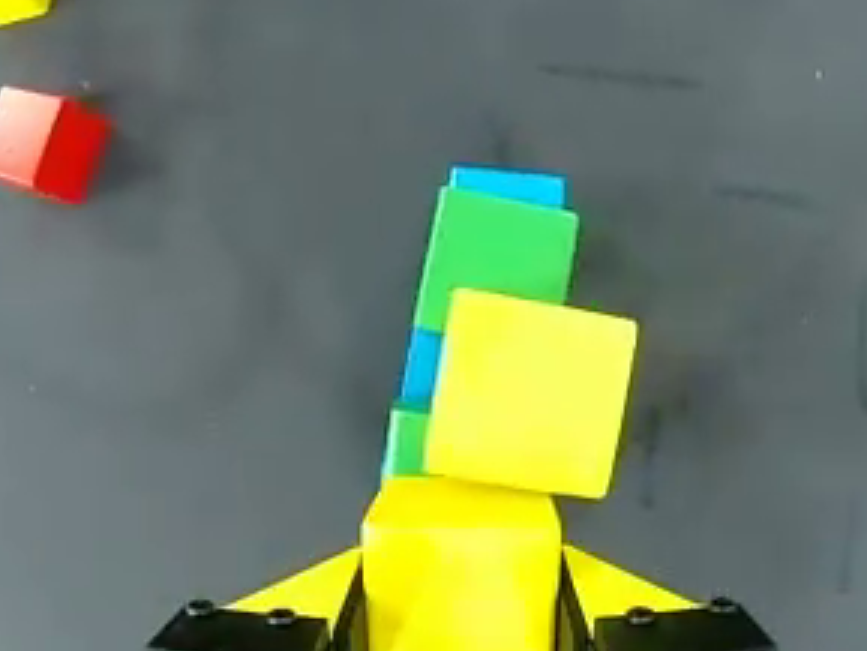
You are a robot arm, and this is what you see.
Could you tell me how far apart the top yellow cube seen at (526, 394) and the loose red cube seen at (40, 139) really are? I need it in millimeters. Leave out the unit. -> 163
